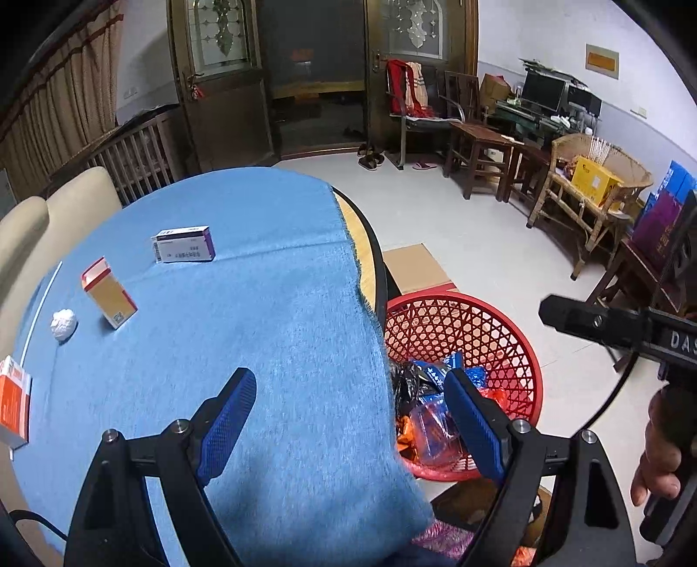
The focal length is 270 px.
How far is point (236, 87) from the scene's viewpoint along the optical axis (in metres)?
1.438

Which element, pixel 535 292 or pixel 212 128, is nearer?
pixel 535 292

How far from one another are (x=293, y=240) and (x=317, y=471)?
290mm

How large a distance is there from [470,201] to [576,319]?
1.853m

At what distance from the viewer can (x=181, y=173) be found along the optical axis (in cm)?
168.8

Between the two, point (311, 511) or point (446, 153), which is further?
point (446, 153)

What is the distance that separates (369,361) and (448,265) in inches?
43.74

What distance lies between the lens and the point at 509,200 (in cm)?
169.6

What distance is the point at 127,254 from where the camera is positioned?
15.13 inches

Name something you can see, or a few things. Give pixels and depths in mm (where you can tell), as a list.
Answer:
- orange box (13, 404)
- white crumpled paper ball (63, 324)
- cream sofa (48, 218)
- tan-and-red box (109, 298)
- blue-clothed round table (244, 332): 260 mm
- purple-and-white box (183, 250): 333 mm

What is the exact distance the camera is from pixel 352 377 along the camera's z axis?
0.223m

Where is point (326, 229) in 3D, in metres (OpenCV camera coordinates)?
(-0.030, -0.101, 0.376)

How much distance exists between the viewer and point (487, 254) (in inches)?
49.79

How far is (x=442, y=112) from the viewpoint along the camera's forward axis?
1998mm

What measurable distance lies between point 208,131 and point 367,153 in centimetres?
141.3

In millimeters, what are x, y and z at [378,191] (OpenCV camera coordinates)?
(211, -753, 1754)

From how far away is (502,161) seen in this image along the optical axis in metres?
1.629

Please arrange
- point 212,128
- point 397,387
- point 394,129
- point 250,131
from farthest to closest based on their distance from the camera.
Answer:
point 394,129, point 250,131, point 212,128, point 397,387
